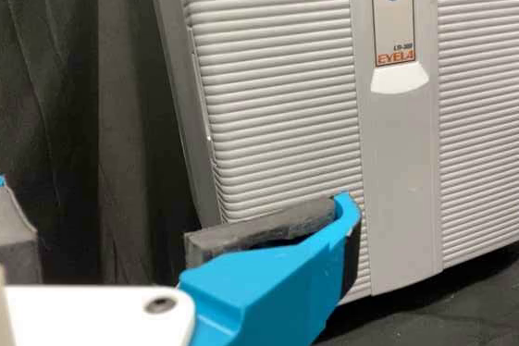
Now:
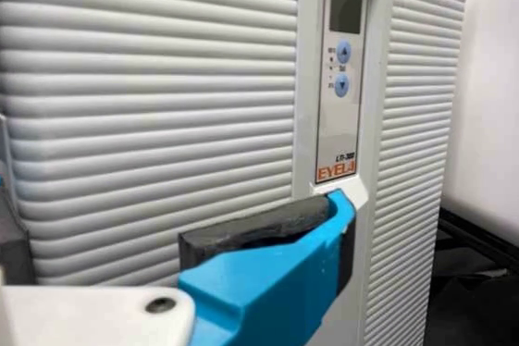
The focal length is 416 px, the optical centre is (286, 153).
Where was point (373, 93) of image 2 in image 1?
out of view
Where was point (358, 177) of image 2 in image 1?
[418, 63]
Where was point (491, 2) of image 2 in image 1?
out of view
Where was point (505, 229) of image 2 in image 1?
out of view
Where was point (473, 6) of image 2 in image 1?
out of view
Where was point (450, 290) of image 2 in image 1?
out of view
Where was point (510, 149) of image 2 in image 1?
out of view
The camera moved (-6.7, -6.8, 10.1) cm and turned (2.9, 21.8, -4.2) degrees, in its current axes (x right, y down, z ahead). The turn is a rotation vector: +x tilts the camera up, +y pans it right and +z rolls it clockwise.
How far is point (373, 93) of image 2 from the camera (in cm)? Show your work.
Match in image 1: out of view, so can't triangulate
Depth ≈ 25.3 cm
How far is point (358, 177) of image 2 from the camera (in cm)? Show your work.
Match in image 1: (418, 63)
Lens distortion: small
Corrected for the turn = (418, 63) rotated by (-2.9, -21.8, 4.2) degrees = (260, 92)
Disparity in x = 260 − 358 = -98 px
Pixels from centre = 260 − 286 = -26 px
Depth = (focal length × move right − pixels from centre × move ahead) / disparity = (416 × (-6.7) − (-26) × 10.1) / (-98) = (-2787.2 − (-262.6)) / (-98) = -2524.6 / (-98) = 25.8 cm
